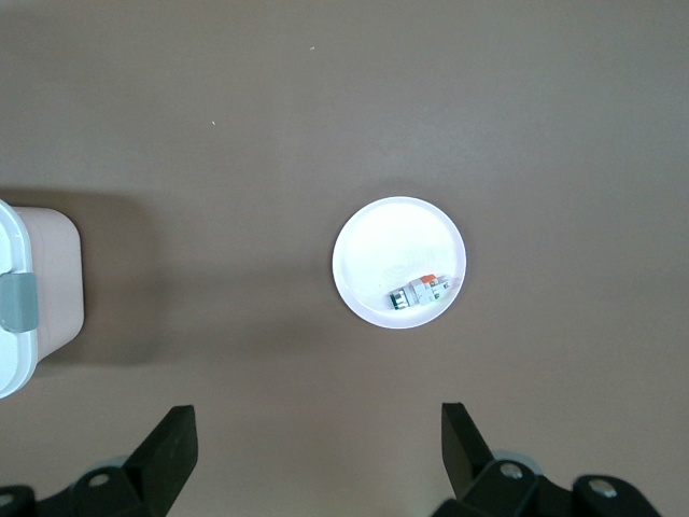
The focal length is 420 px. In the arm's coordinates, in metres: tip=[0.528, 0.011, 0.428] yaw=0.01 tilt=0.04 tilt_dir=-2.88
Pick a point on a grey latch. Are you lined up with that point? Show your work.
Grey latch: at (17, 285)
Spot straight below the gripper: (347, 264)
Offset right in the image: about -0.351 m
Offset up in the image: about 0.001 m
Image right, in the arm's axes = (cos(yaw), sin(yaw)) = (cos(0.01), sin(0.01)) = (1.000, 0.010)
Image up, in the arm's axes = (-sin(yaw), cos(yaw)) = (-0.010, 1.000)
Move = offset right * image right + offset up * image up = -0.351 * (1.000, 0.010) + 0.001 * (-0.010, 1.000) = (-0.351, -0.003) m
Goal = tip + move = (0.528, 0.011) + (-0.351, -0.003) = (0.177, 0.008) m
Distance to move = sqrt((-0.351)^2 + (-0.003)^2) = 0.351 m
Lined up (within 0.02 m)? 0.351 >= 0.02, so no
